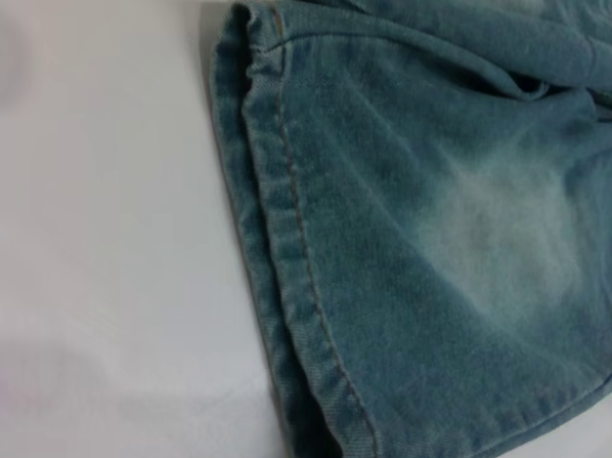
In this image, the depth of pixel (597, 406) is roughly 0.326 m.
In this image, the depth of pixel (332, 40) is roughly 0.205 m.
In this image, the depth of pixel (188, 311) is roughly 0.160 m.
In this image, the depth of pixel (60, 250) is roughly 0.139 m.
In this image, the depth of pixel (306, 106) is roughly 0.199 m.
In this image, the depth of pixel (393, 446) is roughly 0.193 m.
